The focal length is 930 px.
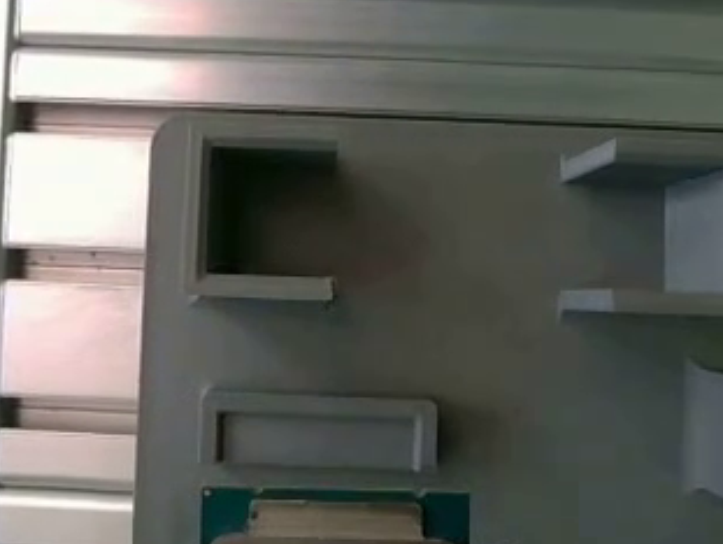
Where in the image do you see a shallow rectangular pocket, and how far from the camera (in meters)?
(317,433), 0.231 meters

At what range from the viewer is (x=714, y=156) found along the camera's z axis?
210 mm

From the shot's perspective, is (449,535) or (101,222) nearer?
(449,535)

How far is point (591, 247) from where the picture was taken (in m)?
0.247

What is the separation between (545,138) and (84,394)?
140 millimetres

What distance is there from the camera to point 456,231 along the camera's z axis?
0.800ft

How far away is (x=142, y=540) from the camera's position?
236 mm

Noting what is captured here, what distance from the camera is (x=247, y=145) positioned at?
0.678 feet

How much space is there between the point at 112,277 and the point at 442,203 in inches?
3.55

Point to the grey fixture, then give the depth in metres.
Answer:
(514, 363), 0.244 metres

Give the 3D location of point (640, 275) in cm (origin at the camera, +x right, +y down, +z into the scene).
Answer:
(7.2, 0.1, 24.8)

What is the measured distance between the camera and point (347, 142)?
0.242 m

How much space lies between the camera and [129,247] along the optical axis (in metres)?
0.244

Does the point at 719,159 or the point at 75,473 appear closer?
the point at 719,159

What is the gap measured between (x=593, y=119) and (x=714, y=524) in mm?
110

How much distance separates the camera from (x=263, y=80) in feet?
0.811

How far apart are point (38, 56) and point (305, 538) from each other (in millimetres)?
156

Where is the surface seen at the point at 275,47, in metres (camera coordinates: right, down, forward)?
(-0.024, -0.061, 0.249)

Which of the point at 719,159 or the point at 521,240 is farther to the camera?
the point at 521,240
